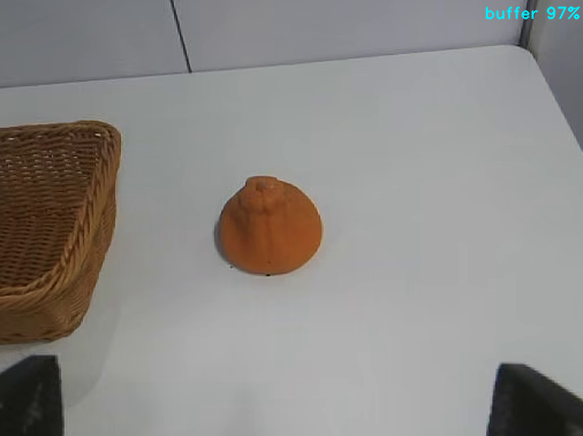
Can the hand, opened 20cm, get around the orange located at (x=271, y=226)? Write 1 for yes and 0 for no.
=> 1
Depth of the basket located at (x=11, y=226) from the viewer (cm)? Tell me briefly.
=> Maybe 57.8cm.
